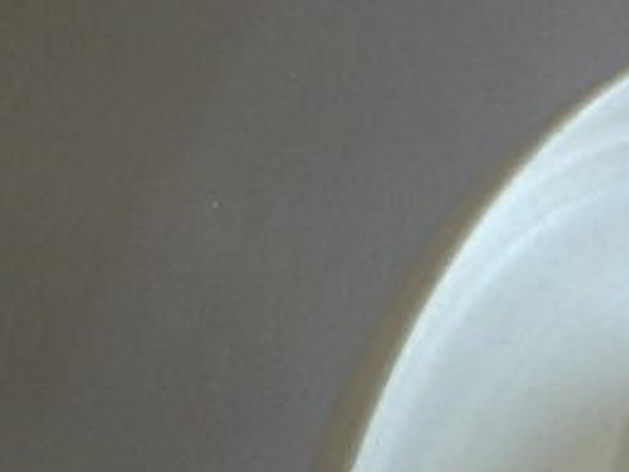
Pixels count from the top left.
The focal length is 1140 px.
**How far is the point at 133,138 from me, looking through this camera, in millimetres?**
292 millimetres

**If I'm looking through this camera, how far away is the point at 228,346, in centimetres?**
31.2 centimetres

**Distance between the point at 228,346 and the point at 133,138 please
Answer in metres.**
0.063 metres

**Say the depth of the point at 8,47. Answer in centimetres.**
27.2 centimetres

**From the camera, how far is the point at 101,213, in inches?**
11.4 inches

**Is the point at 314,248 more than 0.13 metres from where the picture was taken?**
yes

